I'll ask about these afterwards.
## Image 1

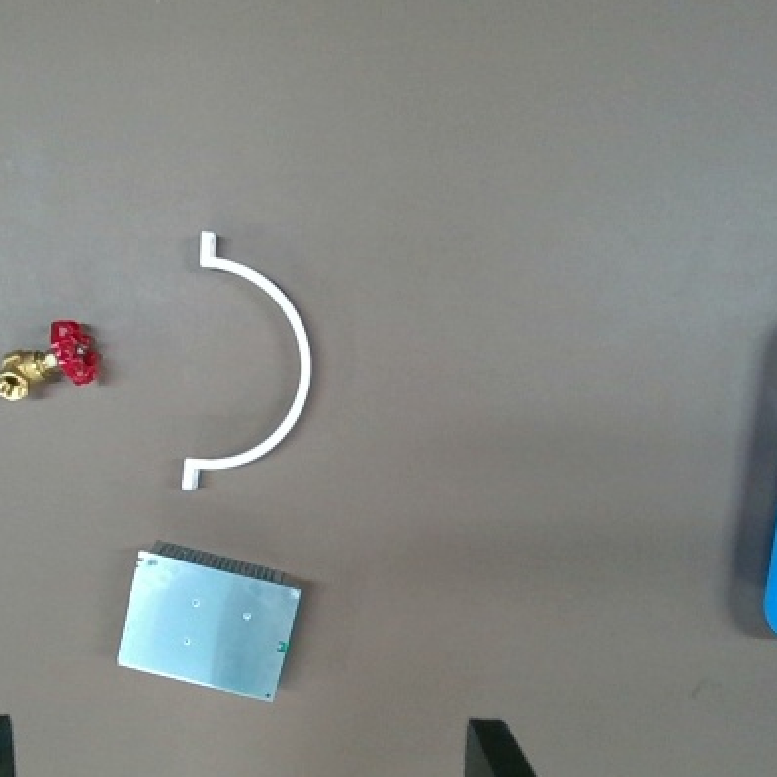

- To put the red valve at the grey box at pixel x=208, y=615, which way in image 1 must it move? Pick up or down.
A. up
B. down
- B
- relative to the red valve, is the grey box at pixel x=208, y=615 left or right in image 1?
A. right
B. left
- A
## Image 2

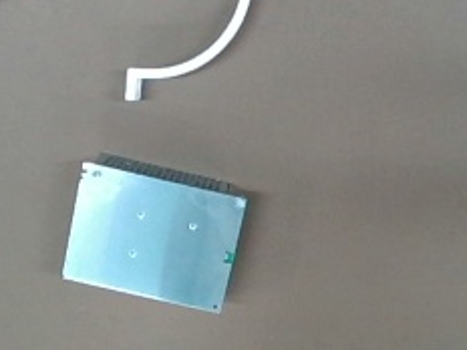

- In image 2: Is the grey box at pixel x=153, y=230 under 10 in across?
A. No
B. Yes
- B
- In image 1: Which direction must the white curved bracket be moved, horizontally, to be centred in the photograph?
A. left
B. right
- B
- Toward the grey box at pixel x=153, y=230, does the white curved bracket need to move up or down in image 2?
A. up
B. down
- B
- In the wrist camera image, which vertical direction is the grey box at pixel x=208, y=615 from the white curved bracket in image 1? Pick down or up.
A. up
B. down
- B
